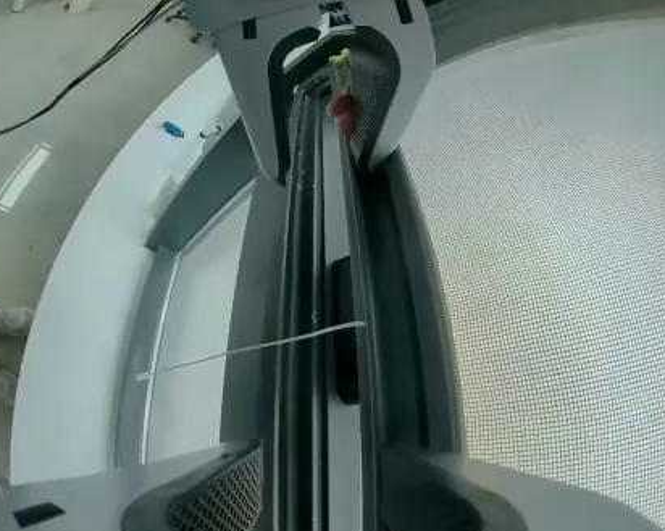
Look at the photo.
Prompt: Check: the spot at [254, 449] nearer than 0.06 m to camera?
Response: no

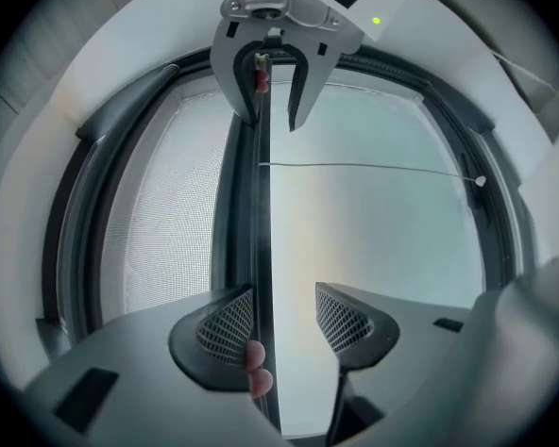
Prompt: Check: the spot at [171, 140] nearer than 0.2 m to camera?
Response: no

